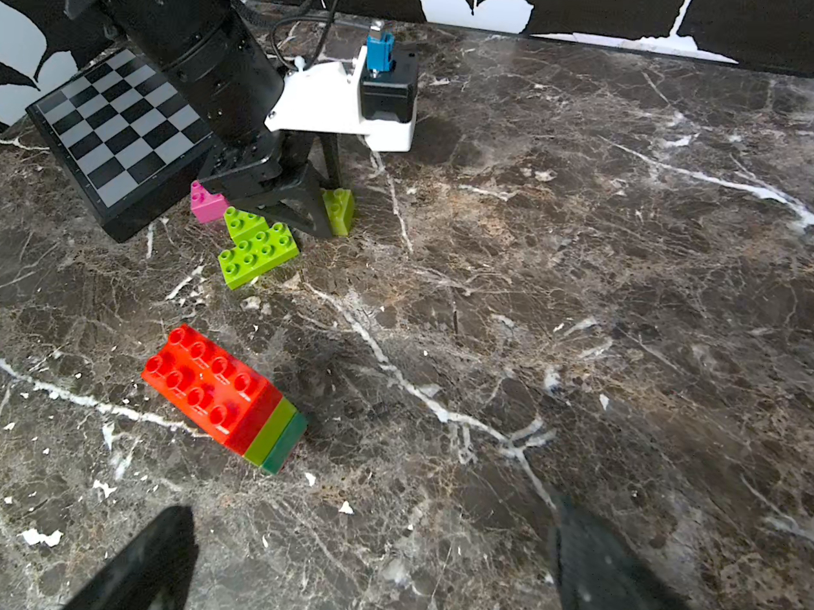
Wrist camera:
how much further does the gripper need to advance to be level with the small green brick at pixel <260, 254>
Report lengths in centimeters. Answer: approximately 26.2 cm
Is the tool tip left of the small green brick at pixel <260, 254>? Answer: no
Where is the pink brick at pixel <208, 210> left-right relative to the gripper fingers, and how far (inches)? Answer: 5.9 in left
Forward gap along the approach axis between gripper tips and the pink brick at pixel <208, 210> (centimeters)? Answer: approximately 31.5 cm
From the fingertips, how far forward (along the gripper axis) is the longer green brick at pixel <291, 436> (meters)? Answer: approximately 0.111 m
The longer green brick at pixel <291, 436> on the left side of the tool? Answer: yes
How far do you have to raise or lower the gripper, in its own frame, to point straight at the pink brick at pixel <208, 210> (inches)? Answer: 1.6 in down
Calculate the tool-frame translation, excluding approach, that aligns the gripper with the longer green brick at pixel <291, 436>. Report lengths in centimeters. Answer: 4.4 cm left and 9.1 cm down
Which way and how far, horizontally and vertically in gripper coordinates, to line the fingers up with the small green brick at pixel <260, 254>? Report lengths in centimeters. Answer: 9.2 cm left and 5.7 cm down
